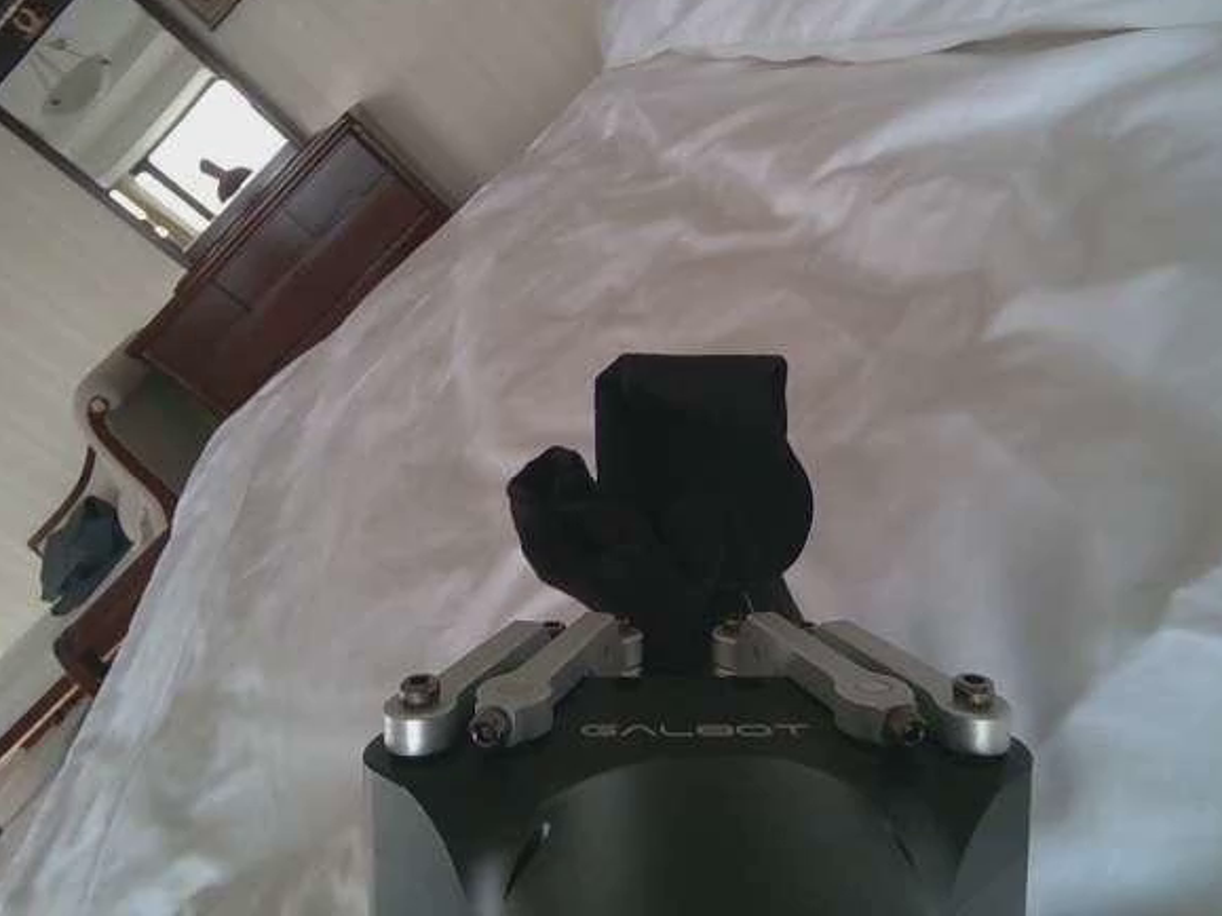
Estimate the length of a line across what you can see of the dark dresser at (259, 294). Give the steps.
Real size ≈ 110.4 cm
Edge pixels: (174, 376), (398, 161)
Size in pixels = sqrt((398 - 174)^2 + (376 - 161)^2) = 310 px
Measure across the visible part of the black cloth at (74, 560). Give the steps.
Real size ≈ 38.8 cm
Edge pixels: (43, 594), (115, 517)
Size in pixels = sqrt((115 - 43)^2 + (594 - 517)^2) = 105 px
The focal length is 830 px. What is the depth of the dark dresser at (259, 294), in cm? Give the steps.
Depth = focal length * real size / size in pixels = 830 * 110.4 / 310 = 295.6 cm
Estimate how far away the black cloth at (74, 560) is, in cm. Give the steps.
Depth = focal length * real size / size in pixels = 830 * 38.8 / 105 = 306.7 cm
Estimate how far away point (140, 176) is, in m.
3.027
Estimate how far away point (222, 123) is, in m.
3.028
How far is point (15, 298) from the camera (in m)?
3.129
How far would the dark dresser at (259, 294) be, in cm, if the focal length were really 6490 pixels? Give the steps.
Depth = focal length * real size / size in pixels = 6490 * 110.4 / 310 = 2311.3 cm
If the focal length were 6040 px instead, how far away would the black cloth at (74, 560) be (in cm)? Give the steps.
Depth = focal length * real size / size in pixels = 6040 * 38.8 / 105 = 2231.9 cm
